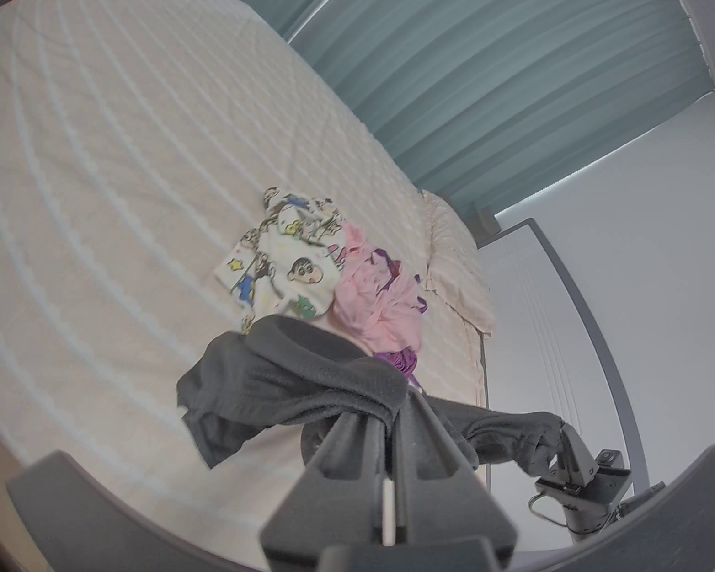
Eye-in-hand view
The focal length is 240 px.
Input: I need to know which of the point at (x=295, y=451) and the point at (x=551, y=206) is farther from the camera. Use a full sentence.
Output: Checking the point at (x=295, y=451) against the point at (x=551, y=206), the farther from the camera turns out to be the point at (x=551, y=206).
Input: I'd like the distance from the camera to the point at (x=313, y=168). Use a full sentence.
Output: The distance from the camera to the point at (x=313, y=168) is 583 mm.
Input: So which is further, the point at (x=206, y=112) or the point at (x=419, y=153)? Use a full sentence.
Output: Comparing the point at (x=206, y=112) with the point at (x=419, y=153), the object at greater depth is the point at (x=419, y=153).
Input: the depth at the point at (x=434, y=77)? Use a full sentence.
Output: The point at (x=434, y=77) has a depth from the camera of 1000 mm.
Input: the depth at the point at (x=390, y=247)? Use a full sentence.
Output: In camera coordinates, the point at (x=390, y=247) has a depth of 698 mm.
